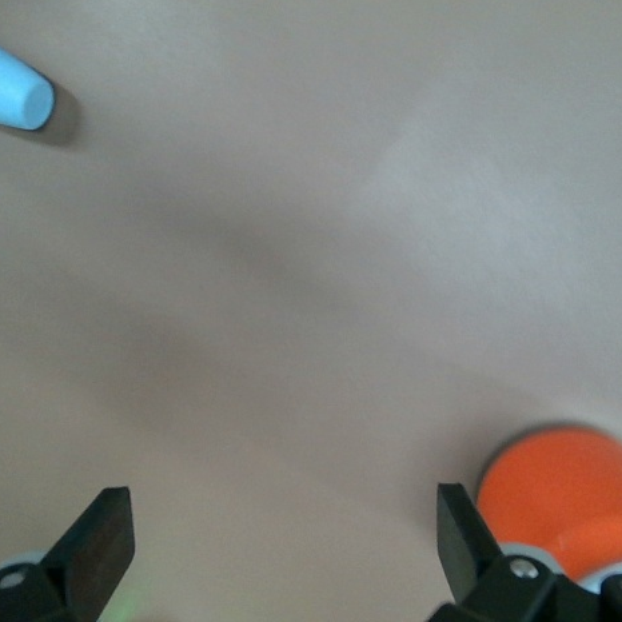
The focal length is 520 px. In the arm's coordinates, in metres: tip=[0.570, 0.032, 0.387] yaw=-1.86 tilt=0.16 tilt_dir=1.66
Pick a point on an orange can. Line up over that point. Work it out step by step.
Orange can: pixel (566, 491)
Spot straight below the gripper: (361, 295)
Offset right in the image ≈ 0.179 m
Offset up in the image ≈ -0.147 m
Image right, in the arm's axes = (cos(yaw), sin(yaw)) = (cos(-1.86), sin(-1.86)) = (-0.285, -0.958)
Image up, in the arm's axes = (-sin(yaw), cos(yaw)) = (0.958, -0.285)
Move = offset right · image right + offset up · image up = 0.179 · (-0.285, -0.958) + (-0.147) · (0.958, -0.285) = (-0.192, -0.130) m
New position = tip + move = (0.570, 0.032) + (-0.192, -0.130) = (0.378, -0.098) m
Distance to move = √((-0.192)² + (-0.130)²) = 0.232 m
Lined up before the move (within 0.02 m)? 0.232 ≥ 0.02, so no
